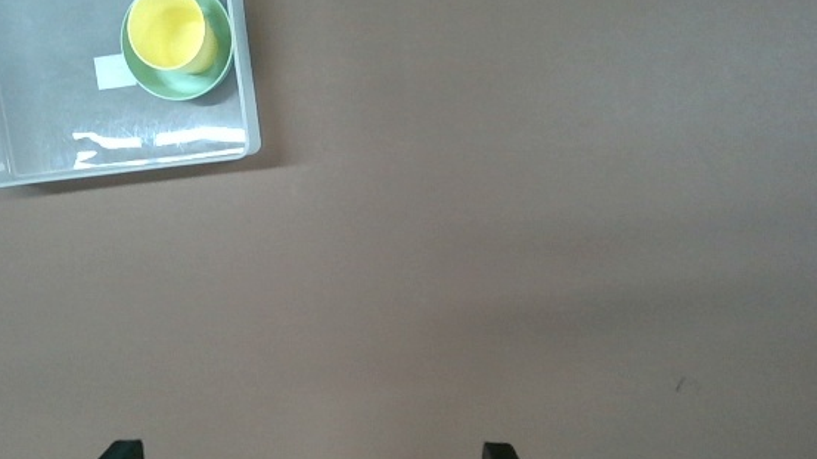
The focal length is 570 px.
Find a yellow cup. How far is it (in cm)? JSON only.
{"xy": [173, 39], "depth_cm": 57.0}
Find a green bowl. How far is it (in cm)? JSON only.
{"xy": [170, 84], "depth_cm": 60.0}
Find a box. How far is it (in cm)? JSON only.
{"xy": [12, 6], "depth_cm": 64.0}
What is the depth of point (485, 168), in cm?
63.0
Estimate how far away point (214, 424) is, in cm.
69.2
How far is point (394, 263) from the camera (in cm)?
65.1
